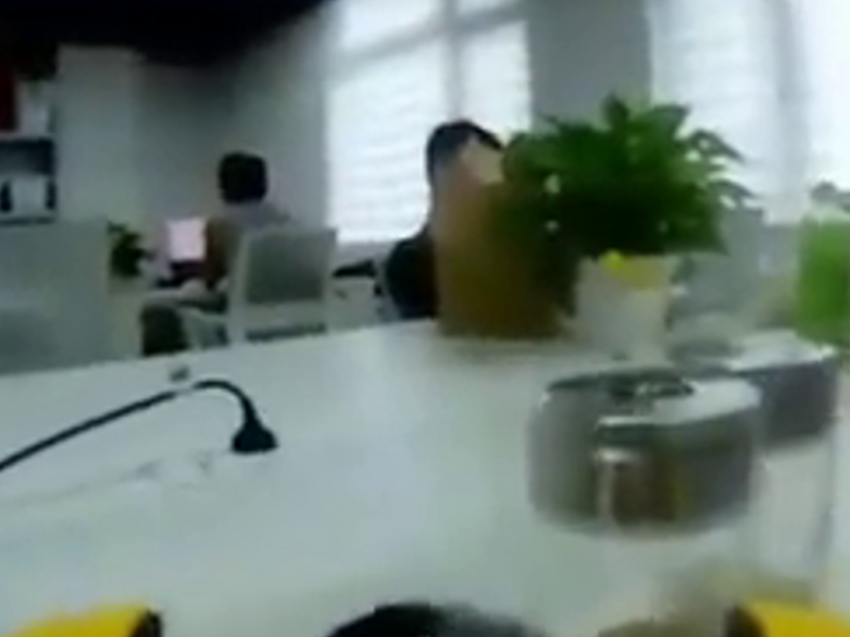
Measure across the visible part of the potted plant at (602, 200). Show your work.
Real size: about 29.0 cm
Edges: (516, 143), (682, 254)
Size in the image = sqrt((682 - 516)^2 + (254 - 143)^2) = 200 px
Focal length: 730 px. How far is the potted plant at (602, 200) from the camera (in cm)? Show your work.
Distance from the camera = focal length * real size / size in the image = 730 * 29.0 / 200 = 105.8 cm
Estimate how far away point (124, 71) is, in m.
4.83
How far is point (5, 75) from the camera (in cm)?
421.7
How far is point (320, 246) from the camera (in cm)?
271.3
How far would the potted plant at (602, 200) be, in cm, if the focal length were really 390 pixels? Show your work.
Distance from the camera = focal length * real size / size in the image = 390 * 29.0 / 200 = 56.5 cm
